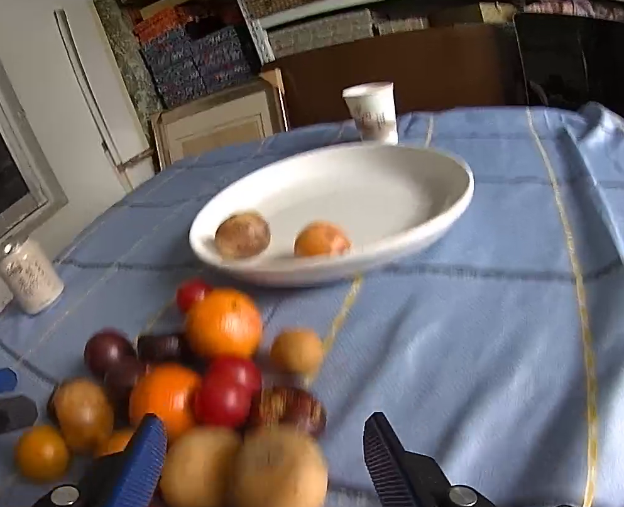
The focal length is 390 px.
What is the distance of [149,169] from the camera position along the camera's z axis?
1699 mm

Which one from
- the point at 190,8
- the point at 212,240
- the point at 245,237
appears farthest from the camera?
the point at 190,8

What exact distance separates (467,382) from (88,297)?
392 millimetres

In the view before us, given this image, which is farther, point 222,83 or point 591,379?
point 222,83

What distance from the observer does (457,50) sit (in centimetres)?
110.5

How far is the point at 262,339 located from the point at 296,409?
0.274 feet

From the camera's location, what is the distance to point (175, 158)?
1629 mm

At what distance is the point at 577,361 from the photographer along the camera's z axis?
0.168 metres

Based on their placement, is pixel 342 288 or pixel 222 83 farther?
pixel 222 83

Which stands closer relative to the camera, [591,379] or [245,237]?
[591,379]

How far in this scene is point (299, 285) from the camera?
0.953 feet

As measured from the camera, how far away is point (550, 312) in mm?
205

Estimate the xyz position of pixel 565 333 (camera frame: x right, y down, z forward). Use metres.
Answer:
(0.149, 0.038, 0.188)

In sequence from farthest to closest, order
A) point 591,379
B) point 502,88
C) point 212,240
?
1. point 502,88
2. point 212,240
3. point 591,379

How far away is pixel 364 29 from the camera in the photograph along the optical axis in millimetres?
1236

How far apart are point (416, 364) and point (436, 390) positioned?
0.021 metres

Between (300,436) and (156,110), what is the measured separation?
6.204 feet

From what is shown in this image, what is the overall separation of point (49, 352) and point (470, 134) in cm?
59.7

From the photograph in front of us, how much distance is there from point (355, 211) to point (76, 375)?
292 mm

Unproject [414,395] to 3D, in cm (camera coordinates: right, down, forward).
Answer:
(5.4, 7.1, 18.5)

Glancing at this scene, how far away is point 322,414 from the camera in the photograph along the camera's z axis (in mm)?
176

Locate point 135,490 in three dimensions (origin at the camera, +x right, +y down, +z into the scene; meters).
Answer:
(-0.044, 0.058, 0.076)

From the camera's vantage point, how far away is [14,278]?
36.4cm
